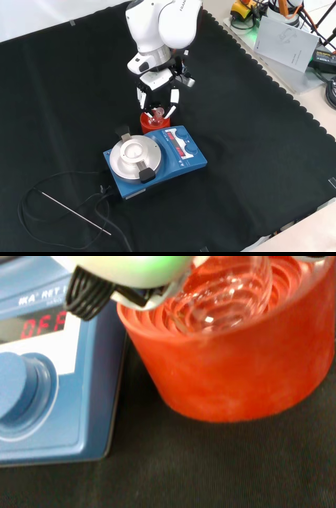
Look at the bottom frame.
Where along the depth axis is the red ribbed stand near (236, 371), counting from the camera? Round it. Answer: 13 cm
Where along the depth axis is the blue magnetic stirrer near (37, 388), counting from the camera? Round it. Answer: 14 cm
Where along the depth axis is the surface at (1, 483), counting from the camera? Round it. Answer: 16 cm
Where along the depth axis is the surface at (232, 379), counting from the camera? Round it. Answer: 13 cm
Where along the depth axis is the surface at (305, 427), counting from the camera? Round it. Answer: 13 cm
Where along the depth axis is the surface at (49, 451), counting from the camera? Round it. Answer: 14 cm
